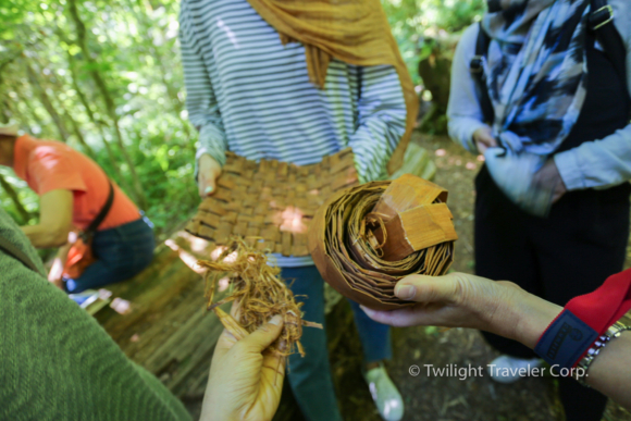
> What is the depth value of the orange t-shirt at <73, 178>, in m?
1.262
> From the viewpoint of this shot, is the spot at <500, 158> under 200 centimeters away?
Yes.
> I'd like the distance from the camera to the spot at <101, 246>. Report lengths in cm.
150.7
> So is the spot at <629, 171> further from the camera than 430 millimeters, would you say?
Yes.
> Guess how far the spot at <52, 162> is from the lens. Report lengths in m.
1.234
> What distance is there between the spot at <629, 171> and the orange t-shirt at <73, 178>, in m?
1.703
